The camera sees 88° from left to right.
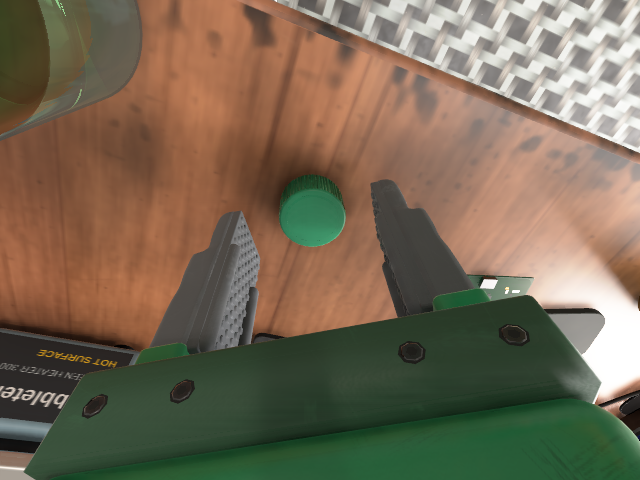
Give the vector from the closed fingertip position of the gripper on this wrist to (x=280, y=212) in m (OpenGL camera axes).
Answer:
(-0.014, 0.005, 0.000)

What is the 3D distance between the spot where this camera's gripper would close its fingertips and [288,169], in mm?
29

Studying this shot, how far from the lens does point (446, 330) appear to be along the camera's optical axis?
62mm

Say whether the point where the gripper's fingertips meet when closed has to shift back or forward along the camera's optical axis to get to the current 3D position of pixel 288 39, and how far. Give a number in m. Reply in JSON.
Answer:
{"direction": "back", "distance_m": 0.023}

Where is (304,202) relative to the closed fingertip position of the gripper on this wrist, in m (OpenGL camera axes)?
(-0.003, 0.009, 0.003)

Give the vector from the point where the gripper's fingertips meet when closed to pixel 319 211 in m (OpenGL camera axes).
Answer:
(0.004, 0.005, 0.000)

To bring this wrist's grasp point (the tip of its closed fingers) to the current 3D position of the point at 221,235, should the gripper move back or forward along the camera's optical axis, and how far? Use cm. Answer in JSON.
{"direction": "back", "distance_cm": 2.2}

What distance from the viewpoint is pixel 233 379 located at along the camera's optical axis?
63mm

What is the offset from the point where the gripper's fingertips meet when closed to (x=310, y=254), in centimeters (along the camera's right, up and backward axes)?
(-0.2, -1.6, -3.4)

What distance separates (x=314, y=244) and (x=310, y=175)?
0.033m

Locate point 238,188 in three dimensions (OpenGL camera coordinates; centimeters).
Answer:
(-4.0, 2.5, -16.4)

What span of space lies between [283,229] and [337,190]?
0.032 metres

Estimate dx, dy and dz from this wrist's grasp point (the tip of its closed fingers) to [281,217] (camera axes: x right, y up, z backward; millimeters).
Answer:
(-14, 3, -1)

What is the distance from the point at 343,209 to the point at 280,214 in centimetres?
2.9

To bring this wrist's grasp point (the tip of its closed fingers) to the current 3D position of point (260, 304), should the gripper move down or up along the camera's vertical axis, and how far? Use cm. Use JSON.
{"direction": "down", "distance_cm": 4.8}

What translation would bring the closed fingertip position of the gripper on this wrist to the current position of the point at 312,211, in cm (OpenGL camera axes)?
(0.0, 0.5, 0.0)

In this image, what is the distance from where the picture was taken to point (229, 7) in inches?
4.89

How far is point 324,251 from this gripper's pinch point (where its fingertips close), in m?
0.037

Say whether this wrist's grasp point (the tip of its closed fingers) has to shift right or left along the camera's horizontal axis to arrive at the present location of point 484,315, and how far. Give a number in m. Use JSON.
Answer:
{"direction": "right", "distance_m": 0.035}

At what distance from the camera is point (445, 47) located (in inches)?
31.34
